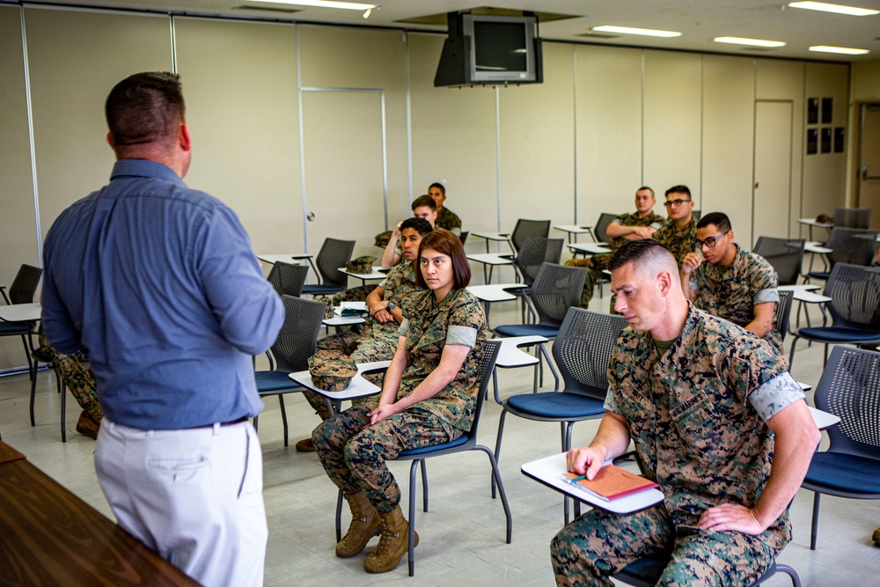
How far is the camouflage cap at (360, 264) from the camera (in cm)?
654.7
